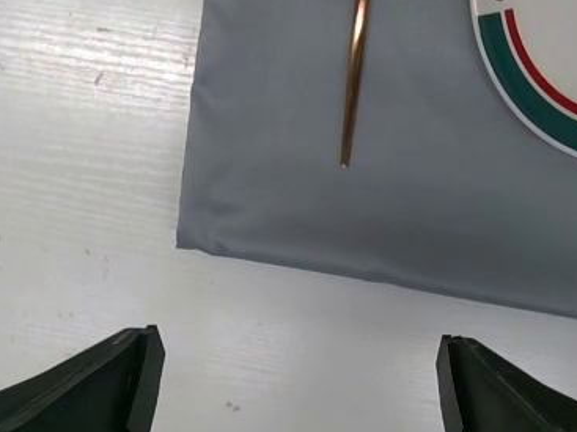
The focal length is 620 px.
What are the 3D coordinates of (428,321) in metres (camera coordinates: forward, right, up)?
(0.378, 0.087, -0.066)

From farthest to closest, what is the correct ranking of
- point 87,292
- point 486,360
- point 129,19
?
point 87,292 → point 129,19 → point 486,360

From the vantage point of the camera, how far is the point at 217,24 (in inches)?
13.38

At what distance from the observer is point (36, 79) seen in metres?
0.354

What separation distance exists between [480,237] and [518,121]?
6.9cm

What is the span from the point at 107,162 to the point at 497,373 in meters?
0.294

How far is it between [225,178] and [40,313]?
5.68 inches

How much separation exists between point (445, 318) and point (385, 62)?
157 millimetres

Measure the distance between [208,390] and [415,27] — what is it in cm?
24.9

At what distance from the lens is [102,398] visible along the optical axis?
0.120 m

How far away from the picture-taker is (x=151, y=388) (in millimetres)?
152

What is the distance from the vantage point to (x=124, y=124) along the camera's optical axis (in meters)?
0.358

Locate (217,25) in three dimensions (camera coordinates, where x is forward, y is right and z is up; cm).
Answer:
(34.0, -3.7, 10.0)

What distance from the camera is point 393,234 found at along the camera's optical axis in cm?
36.1

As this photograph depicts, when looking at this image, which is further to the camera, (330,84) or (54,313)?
(54,313)

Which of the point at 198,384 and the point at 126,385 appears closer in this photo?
the point at 126,385

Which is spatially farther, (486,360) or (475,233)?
(475,233)

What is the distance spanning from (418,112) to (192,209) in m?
0.138

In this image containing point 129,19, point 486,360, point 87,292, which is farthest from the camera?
point 87,292

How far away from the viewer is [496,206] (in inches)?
14.12

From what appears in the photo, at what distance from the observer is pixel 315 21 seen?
0.342 meters

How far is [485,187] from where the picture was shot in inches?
14.07

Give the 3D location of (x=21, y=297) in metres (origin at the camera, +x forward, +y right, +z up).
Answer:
(0.377, -0.161, -0.050)
